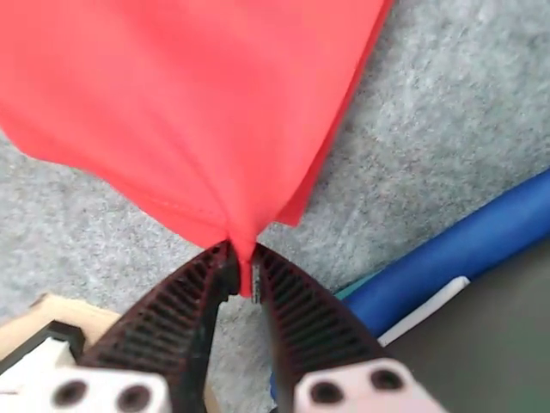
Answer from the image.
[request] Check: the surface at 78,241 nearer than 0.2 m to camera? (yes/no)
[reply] Yes
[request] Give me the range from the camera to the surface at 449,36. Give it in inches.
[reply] 5.2 in
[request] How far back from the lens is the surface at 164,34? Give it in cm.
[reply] 12.6 cm
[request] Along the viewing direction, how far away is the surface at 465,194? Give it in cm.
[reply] 15.6 cm
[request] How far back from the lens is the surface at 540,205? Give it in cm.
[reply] 13.8 cm
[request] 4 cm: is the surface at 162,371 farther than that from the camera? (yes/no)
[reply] Yes
